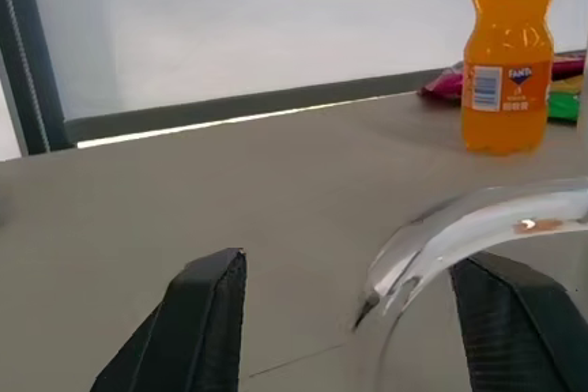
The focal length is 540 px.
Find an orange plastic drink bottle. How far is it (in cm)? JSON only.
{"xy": [508, 49], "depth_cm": 36.5}
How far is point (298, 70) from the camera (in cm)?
71.2
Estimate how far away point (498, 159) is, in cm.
38.4
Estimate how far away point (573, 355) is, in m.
0.064
